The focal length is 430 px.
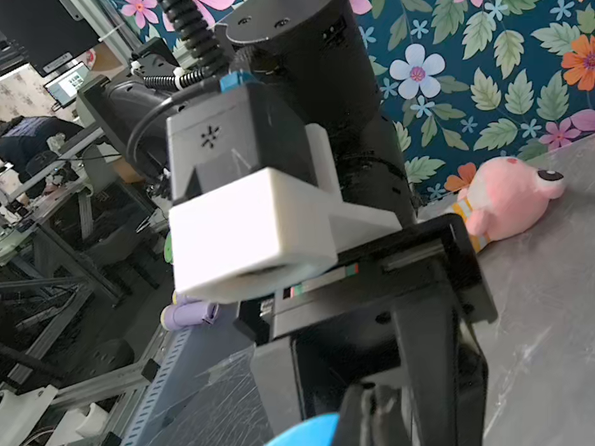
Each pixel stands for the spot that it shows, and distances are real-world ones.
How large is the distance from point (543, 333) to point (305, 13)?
0.417 metres

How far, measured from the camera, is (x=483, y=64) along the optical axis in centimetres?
58.7

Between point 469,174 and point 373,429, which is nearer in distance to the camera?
point 373,429

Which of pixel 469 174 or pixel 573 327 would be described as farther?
pixel 469 174

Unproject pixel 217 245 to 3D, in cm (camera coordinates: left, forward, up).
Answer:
(1.7, 10.4, -0.4)

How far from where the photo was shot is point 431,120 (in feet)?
2.170

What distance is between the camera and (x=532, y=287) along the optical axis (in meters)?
0.475

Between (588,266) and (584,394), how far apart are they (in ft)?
0.449

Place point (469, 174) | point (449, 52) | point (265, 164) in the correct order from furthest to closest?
1. point (469, 174)
2. point (449, 52)
3. point (265, 164)

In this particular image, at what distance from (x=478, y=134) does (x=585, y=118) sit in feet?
0.529

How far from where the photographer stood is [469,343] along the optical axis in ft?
0.485

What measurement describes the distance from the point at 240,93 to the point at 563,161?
0.611 m

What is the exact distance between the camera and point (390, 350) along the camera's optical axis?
168 mm

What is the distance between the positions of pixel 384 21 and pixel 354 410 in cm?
59.6

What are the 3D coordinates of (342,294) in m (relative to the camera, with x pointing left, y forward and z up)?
(-0.018, 0.161, -0.024)

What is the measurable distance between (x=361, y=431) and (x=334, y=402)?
86 mm

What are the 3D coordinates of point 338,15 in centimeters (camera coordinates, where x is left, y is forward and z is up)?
(-1.7, 16.4, 7.8)

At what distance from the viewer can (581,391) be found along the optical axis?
0.377 metres

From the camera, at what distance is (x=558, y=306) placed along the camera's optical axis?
439mm

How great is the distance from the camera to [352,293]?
15.9 cm

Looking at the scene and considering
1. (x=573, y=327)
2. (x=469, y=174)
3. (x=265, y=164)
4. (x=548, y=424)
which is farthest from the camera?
(x=469, y=174)

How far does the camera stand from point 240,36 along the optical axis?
0.167 meters

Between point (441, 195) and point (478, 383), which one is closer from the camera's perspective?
point (478, 383)
